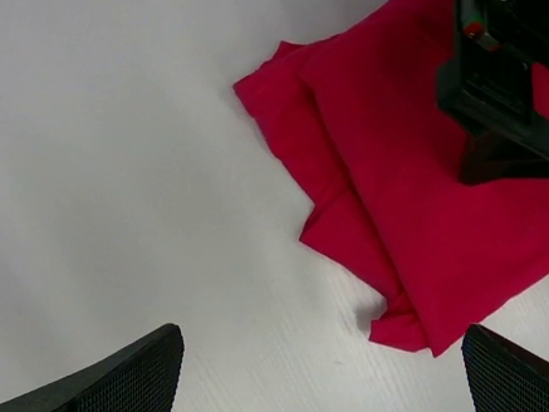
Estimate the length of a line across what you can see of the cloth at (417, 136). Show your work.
Real size: about 21.6 cm
Edges: (344, 33), (525, 288)
Size in the image = sqrt((525 - 344)^2 + (288 - 33)^2) = 313 px
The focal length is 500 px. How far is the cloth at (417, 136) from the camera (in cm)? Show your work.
Depth = focal length * real size / size in the image = 500 * 21.6 / 313 = 34.5 cm
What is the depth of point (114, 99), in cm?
34.2
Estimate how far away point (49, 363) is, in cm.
35.0
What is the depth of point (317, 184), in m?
0.356
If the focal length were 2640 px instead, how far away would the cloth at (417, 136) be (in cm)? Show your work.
Depth = focal length * real size / size in the image = 2640 * 21.6 / 313 = 182.2 cm
